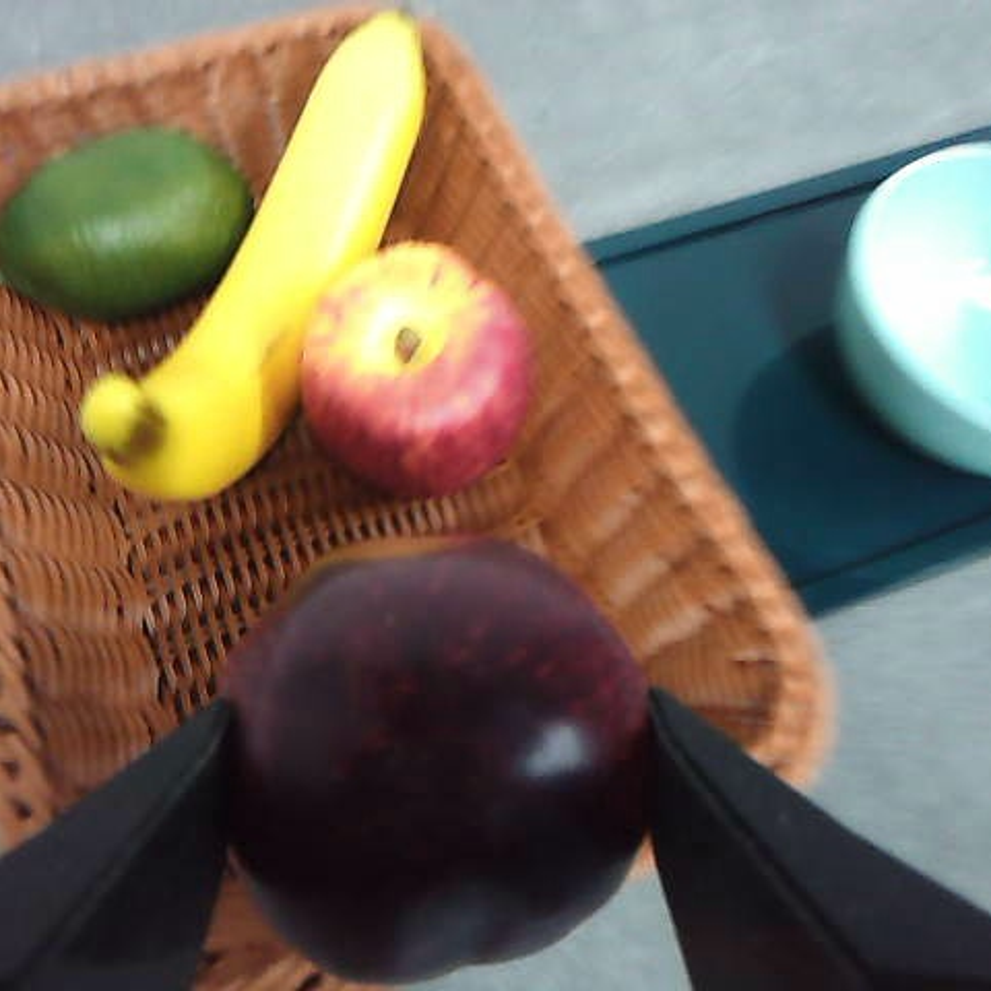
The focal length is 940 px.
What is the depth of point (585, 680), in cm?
11.1
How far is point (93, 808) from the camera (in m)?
0.093
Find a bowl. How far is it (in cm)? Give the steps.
Pixel: (961, 308)
Edge pixels: (962, 145), (962, 467)
Apparent size = 467 - 145 = 322 px
Real size ≈ 11.3 cm
Distance = focal length * real size / apparent size = 940 * 11.3 / 322 = 33.0 cm
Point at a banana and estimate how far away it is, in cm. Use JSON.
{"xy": [182, 432], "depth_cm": 24.4}
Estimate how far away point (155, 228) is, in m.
0.300
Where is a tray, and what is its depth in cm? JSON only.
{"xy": [723, 288], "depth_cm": 36.4}
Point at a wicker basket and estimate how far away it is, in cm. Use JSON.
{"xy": [104, 599], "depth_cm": 27.6}
